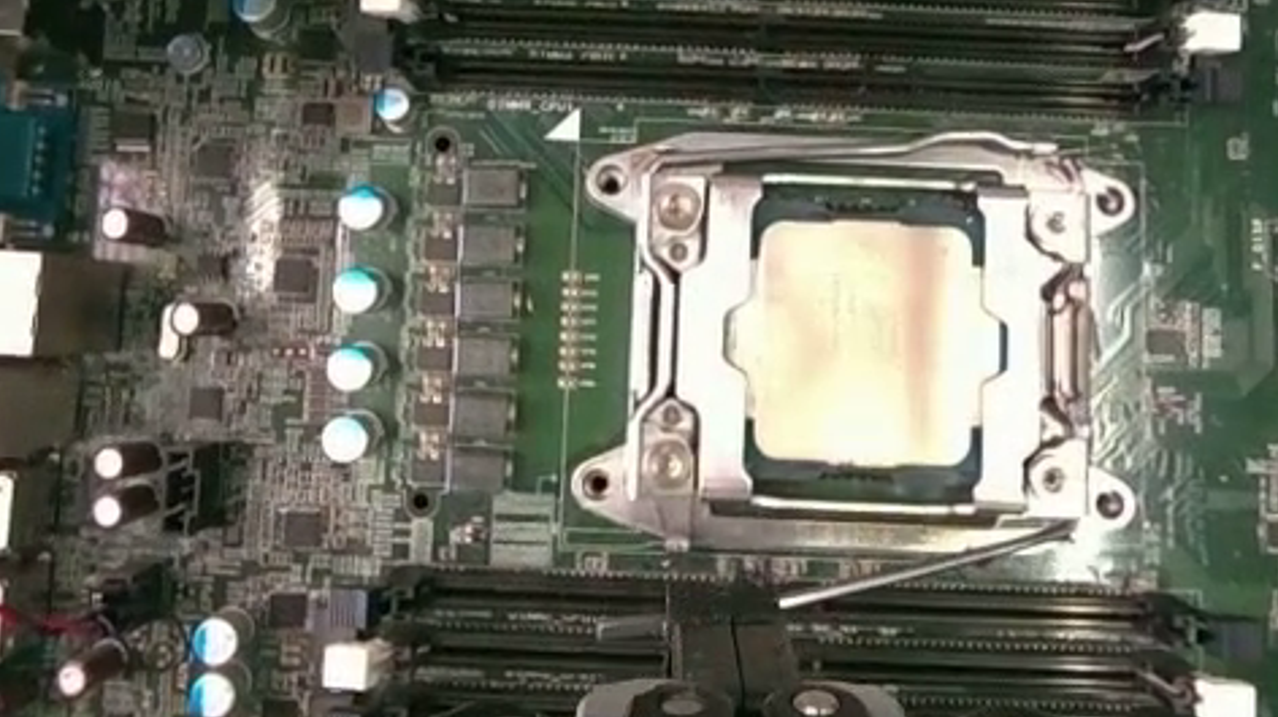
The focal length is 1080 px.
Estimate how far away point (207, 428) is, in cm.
19.7
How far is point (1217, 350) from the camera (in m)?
0.20
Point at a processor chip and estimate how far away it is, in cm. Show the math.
Location: (867, 347)
Opposite edges: (729, 343), (1000, 343)
Span in pixels = 1000 - 729 = 271 px
Physical span: about 4.9 cm
Depth = focal length * physical span / span in pixels = 1080 * 4.9 / 271 = 19.5 cm
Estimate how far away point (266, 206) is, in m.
0.20
